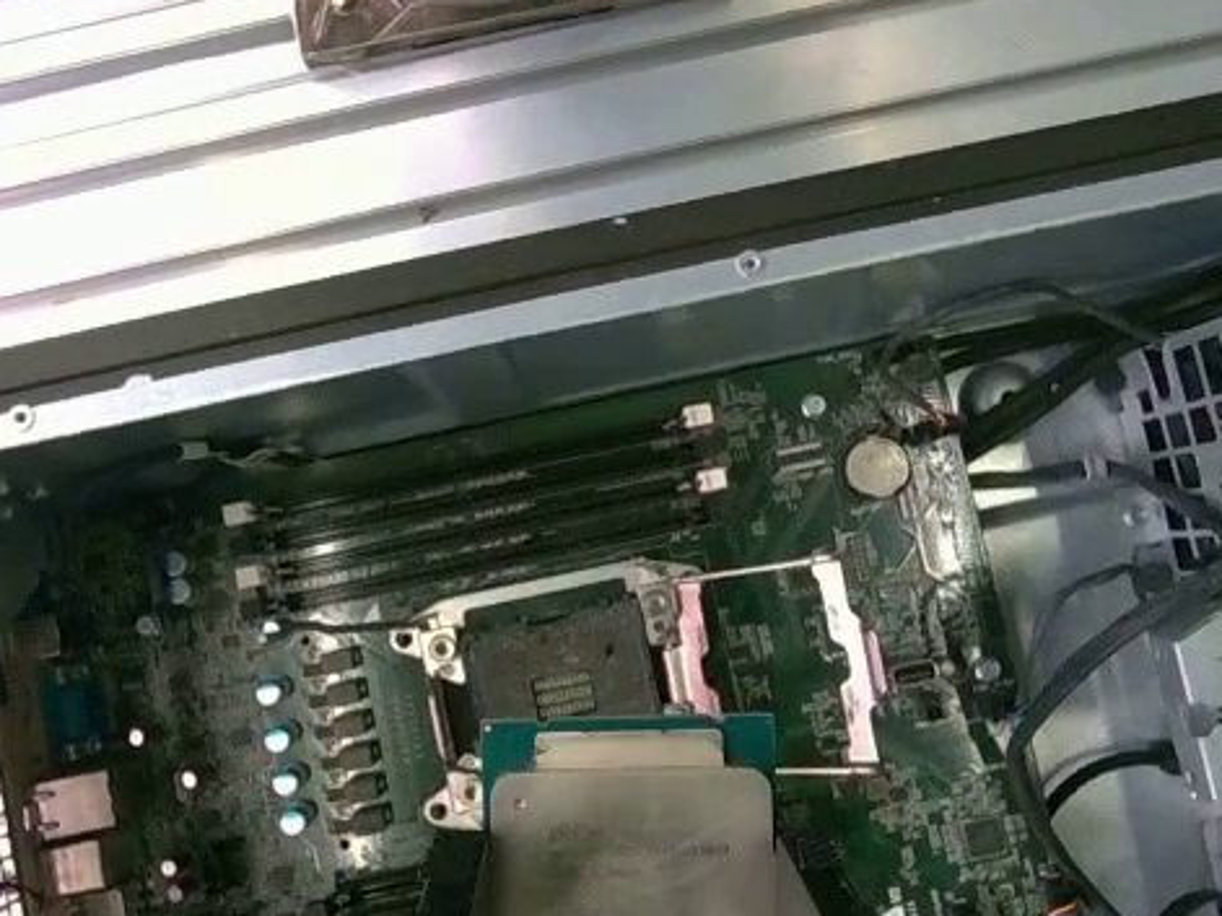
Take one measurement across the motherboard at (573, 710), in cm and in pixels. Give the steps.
Physical span: about 28.8 cm
Edge pixels: (80, 773), (1001, 656)
Span in the image = sqrt((1001 - 80)^2 + (773 - 656)^2) = 928 px
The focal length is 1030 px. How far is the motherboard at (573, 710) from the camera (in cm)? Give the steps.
Distance from the camera = focal length * physical span / span in the image = 1030 * 28.8 / 928 = 32.0 cm
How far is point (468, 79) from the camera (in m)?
0.373
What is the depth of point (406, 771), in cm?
32.9
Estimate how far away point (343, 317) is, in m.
0.190
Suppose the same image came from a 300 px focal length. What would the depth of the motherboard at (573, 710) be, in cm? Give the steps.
Distance from the camera = focal length * physical span / span in the image = 300 * 28.8 / 928 = 9.3 cm
